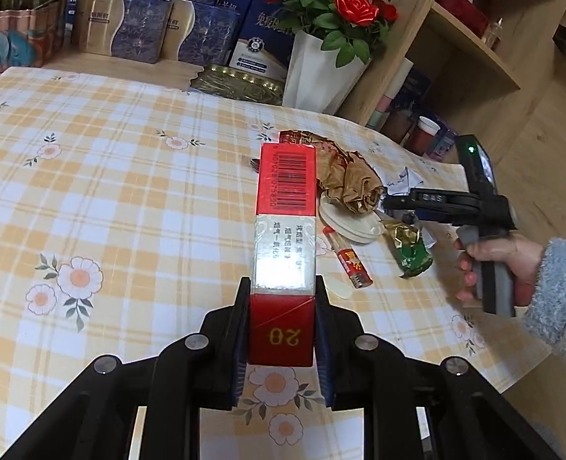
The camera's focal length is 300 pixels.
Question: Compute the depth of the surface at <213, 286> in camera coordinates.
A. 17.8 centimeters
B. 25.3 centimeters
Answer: B

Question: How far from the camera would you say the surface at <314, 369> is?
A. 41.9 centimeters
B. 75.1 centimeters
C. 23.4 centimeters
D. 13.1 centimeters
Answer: C

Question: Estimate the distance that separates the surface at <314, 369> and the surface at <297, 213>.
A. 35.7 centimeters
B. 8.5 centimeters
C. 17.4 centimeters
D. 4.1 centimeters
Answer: C

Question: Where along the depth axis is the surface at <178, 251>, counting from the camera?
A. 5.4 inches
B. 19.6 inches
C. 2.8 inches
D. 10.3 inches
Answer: D

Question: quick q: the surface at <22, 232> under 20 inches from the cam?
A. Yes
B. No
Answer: A

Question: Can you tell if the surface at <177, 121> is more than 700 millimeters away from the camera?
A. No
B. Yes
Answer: A

